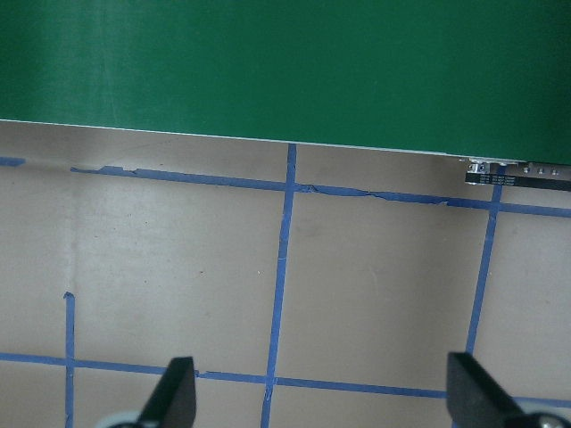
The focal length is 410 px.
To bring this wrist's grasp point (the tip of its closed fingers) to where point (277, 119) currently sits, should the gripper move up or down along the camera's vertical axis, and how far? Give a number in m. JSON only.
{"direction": "up", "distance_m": 0.147}

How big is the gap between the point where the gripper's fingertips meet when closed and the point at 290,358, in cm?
37.0

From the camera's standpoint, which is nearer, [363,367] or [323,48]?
[323,48]

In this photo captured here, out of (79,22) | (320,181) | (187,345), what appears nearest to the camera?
(79,22)

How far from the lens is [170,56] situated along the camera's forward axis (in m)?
0.385

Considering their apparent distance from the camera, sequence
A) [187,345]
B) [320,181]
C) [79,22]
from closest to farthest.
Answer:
[79,22], [320,181], [187,345]

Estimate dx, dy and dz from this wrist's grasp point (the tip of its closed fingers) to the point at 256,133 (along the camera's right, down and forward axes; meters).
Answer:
(-0.041, -0.134, 0.233)

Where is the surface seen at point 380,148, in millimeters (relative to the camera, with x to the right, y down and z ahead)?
(89, -63, 396)

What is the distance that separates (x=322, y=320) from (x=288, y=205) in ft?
0.481

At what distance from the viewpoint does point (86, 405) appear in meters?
0.519

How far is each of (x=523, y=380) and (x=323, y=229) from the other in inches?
12.45

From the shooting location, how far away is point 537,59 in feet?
1.263

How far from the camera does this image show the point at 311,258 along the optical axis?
49.0 centimetres

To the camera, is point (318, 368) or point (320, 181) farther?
point (318, 368)

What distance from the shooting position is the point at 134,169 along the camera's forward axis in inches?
18.66

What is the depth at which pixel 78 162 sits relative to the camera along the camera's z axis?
0.472 m

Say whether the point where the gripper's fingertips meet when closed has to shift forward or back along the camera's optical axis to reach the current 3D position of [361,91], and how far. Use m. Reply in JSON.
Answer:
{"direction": "forward", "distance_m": 0.229}

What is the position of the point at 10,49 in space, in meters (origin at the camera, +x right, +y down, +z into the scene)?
(-0.258, -0.154, 0.384)

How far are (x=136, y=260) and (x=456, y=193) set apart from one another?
0.381m

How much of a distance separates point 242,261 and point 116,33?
0.885ft

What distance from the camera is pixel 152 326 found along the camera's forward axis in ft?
1.651

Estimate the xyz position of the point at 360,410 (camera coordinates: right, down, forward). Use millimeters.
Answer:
(92, 247, 521)

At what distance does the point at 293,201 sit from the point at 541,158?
25.3 cm

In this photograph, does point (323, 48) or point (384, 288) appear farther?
point (384, 288)

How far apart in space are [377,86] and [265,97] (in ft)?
0.347

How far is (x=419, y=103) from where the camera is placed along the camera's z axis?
1.281ft

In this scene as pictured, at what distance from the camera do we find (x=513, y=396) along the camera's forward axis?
1.701 feet
